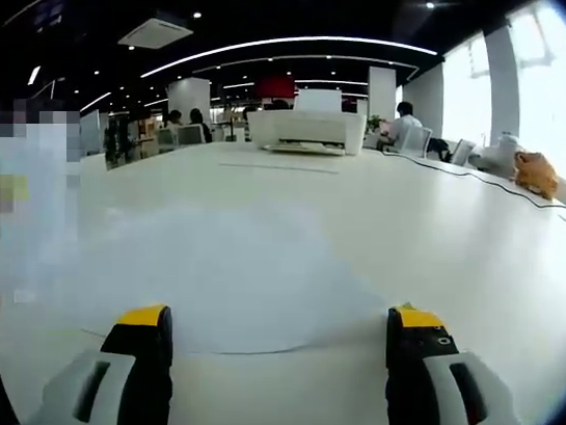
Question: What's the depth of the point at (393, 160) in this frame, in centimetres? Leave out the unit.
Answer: 68.3

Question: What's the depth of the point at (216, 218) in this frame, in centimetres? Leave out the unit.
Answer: 23.3

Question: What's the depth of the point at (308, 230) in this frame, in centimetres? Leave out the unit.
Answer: 21.2

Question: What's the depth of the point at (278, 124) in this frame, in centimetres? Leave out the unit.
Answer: 74.9

